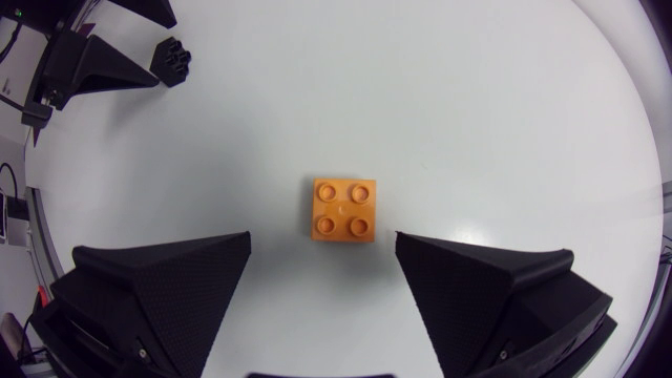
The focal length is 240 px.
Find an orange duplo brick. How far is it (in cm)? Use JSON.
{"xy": [343, 197], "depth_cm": 11.9}
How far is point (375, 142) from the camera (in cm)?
14.2
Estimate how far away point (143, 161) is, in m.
0.158
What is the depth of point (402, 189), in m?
0.136
